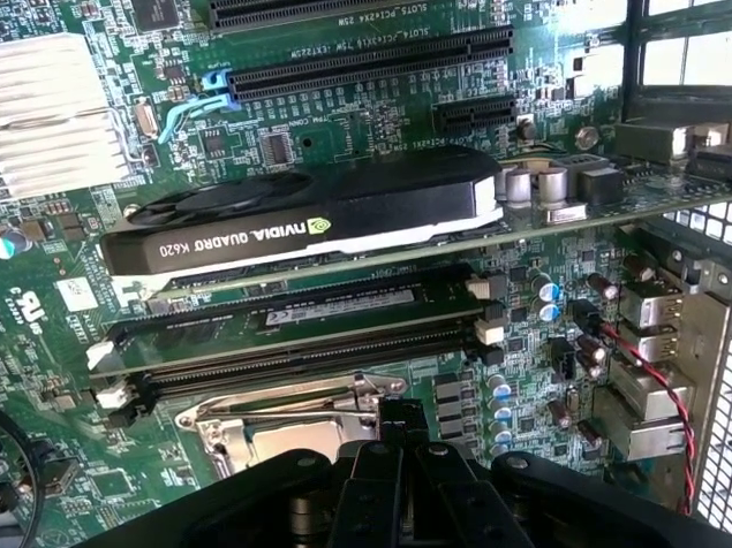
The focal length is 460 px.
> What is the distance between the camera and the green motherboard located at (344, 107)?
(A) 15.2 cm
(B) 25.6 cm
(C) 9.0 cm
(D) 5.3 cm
A
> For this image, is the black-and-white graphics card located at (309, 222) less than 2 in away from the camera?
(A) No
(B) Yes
A
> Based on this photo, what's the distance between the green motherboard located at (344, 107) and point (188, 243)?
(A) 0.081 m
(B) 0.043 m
A
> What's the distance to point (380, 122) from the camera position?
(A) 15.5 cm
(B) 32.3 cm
A
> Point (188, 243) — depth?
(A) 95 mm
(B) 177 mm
A
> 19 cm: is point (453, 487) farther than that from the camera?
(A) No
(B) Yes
A
